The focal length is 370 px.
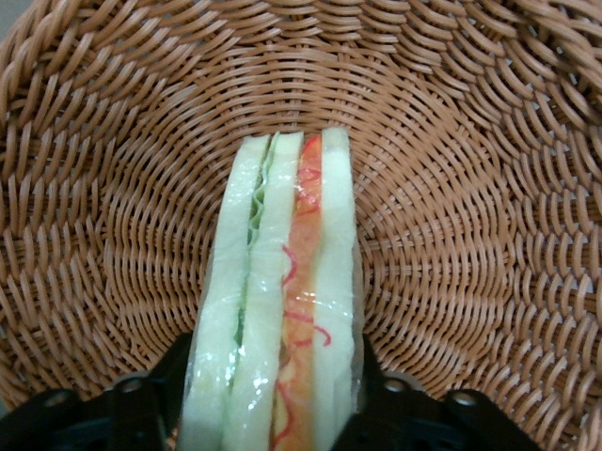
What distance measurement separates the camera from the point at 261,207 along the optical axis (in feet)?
0.442

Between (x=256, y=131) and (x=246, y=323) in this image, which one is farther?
(x=256, y=131)

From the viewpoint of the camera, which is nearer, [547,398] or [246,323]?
[246,323]

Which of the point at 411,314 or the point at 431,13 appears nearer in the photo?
the point at 431,13

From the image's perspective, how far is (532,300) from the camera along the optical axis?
6.98 inches

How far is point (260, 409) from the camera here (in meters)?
0.102

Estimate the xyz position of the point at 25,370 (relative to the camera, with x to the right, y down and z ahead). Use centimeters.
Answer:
(-13.4, 6.8, 17.5)

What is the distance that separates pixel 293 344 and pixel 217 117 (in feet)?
0.397

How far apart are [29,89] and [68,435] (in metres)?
0.129

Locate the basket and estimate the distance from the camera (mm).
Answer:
[114,188], 191 mm

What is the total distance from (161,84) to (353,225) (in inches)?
4.60

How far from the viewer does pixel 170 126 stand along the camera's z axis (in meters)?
0.179

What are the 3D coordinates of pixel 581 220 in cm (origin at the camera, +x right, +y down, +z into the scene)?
(11.6, -0.4, 15.1)

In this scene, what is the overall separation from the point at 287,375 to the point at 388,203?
0.102 meters

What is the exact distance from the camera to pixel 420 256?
0.181 metres

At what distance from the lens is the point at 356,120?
17.4cm

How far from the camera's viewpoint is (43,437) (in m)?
0.093

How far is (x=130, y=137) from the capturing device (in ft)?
0.604

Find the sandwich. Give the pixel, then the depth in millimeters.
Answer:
[283,272], 119 millimeters
